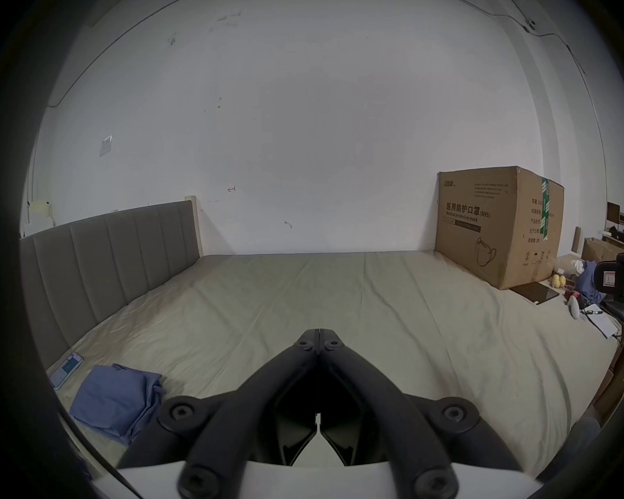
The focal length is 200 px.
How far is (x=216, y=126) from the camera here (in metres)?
0.95

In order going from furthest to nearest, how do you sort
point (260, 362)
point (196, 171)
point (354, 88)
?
1. point (196, 171)
2. point (354, 88)
3. point (260, 362)

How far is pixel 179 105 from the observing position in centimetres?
89.1

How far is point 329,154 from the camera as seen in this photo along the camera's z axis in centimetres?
99.5

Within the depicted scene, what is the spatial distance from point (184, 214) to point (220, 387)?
975mm

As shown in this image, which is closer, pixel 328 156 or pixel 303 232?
pixel 328 156

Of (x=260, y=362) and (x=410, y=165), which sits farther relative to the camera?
(x=410, y=165)

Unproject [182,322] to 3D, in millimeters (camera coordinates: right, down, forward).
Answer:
(-379, 215, 478)

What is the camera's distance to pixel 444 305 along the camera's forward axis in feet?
1.71

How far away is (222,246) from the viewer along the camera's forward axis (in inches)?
45.44

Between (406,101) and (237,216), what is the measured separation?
122.8 centimetres

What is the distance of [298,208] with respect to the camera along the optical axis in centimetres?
108.4

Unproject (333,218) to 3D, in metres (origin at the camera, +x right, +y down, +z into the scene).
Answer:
(0.119, -0.171, 1.094)

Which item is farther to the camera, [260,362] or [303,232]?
[303,232]

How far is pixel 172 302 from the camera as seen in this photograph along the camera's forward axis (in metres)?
0.58

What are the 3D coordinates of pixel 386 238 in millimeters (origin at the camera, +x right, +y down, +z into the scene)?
(440, -66, 1114)

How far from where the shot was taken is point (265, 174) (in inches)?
40.71

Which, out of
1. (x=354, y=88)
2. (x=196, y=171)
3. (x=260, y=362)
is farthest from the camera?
(x=196, y=171)

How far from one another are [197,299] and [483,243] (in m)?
1.18

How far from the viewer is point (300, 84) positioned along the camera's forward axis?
0.87 meters

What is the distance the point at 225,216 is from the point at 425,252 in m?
1.21

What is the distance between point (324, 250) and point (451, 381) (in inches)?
36.85

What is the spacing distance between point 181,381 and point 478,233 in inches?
45.45
